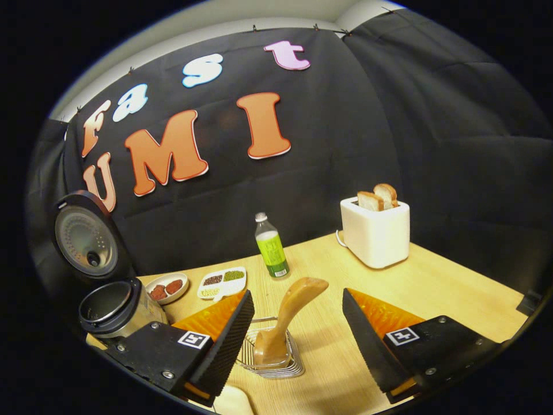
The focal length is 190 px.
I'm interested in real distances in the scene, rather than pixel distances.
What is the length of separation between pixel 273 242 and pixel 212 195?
13.74 inches

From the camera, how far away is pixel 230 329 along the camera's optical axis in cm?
8.5

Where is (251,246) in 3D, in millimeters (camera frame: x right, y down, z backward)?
(-103, 177, -726)

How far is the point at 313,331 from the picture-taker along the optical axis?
0.26m

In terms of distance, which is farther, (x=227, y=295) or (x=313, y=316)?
(x=227, y=295)

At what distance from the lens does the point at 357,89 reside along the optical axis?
0.62 meters

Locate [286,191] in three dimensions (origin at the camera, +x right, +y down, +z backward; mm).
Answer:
(35, -68, -694)

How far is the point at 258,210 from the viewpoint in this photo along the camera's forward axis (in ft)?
2.29

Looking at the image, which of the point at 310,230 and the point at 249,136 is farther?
the point at 310,230

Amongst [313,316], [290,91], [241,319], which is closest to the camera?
[241,319]

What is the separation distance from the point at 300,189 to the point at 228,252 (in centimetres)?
40.9

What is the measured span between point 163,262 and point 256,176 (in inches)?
24.18

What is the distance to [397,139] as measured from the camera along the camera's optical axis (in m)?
0.63

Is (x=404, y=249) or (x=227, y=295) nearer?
(x=404, y=249)

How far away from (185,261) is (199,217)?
246 mm

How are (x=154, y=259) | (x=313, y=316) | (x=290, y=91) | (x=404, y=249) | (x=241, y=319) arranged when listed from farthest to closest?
1. (x=154, y=259)
2. (x=290, y=91)
3. (x=404, y=249)
4. (x=313, y=316)
5. (x=241, y=319)

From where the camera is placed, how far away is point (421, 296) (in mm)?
238

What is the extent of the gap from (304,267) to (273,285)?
11.6 centimetres

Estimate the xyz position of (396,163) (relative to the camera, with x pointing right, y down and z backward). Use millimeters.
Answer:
(555, -239, -713)

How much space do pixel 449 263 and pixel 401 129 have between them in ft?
2.10

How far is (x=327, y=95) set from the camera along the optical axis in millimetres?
620

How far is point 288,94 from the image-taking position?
60.9 cm

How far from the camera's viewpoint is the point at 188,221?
677 millimetres
